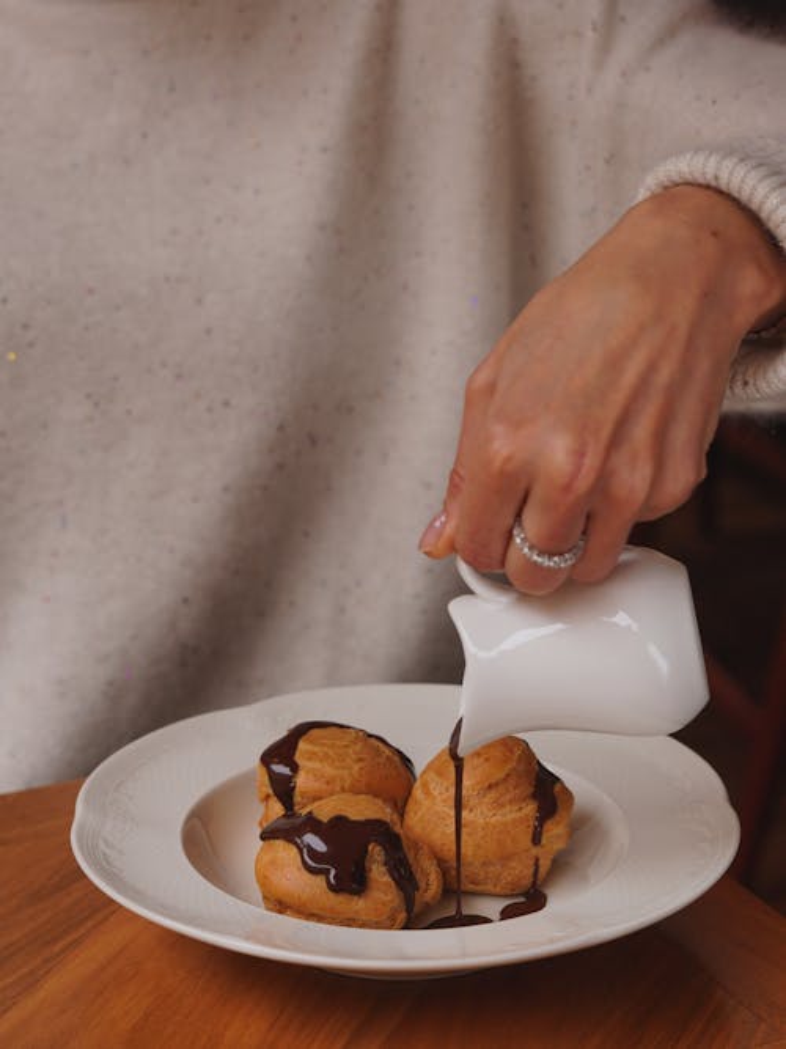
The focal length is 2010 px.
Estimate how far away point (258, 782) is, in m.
0.800
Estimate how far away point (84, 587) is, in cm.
92.3
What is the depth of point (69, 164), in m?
0.899
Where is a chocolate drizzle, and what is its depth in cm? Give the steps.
Location: (458, 835)
Opposite edges: (458, 927), (459, 717)
Apparent span = √((459 − 458)² + (927 − 717)²) = 210 px
Actual span ≈ 7.7 cm
Distance = focal length × actual span ÷ apparent span = 2010 × 7.7 ÷ 210 = 73.7 cm
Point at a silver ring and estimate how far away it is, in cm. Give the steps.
Location: (541, 554)
Opposite edges: (513, 540), (576, 560)
Apparent span = √((576 − 513)² + (560 − 540)²) = 66 px
Actual span ≈ 2.2 cm
Distance = focal length × actual span ÷ apparent span = 2010 × 2.2 ÷ 66 = 67.0 cm
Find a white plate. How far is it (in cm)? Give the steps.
Location: (208, 835)
Opposite edges: (71, 831), (736, 845)
Apparent span = √((736 − 71)² + (845 − 831)²) = 665 px
Actual span ≈ 25.1 cm
Distance = focal length × actual span ÷ apparent span = 2010 × 25.1 ÷ 665 = 75.9 cm
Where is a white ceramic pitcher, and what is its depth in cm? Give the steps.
Location: (580, 655)
Opposite edges: (467, 667), (700, 642)
Apparent span = √((700 − 467)² + (667 − 642)²) = 234 px
Actual span ≈ 8.0 cm
Distance = focal length × actual span ÷ apparent span = 2010 × 8.0 ÷ 234 = 68.7 cm
